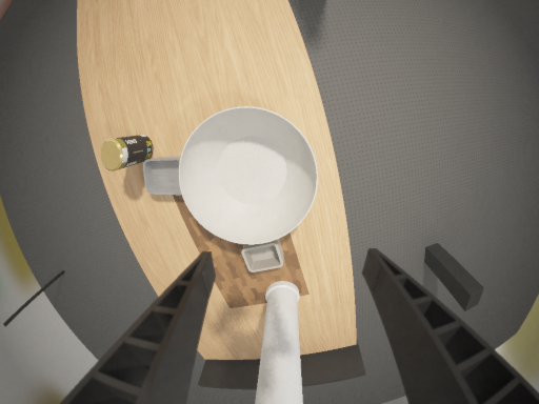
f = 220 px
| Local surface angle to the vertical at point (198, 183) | 35° |
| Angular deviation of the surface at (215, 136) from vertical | 39° |
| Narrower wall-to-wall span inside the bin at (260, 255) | 2.1 in |
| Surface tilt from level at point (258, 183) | 0° |
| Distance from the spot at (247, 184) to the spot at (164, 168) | 7.9 in |
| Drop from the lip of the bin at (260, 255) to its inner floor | 1.5 in |
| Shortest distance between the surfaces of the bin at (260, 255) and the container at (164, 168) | 7.1 in |
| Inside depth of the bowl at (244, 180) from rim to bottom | 3.2 in |
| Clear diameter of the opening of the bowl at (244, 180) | 9.9 in |
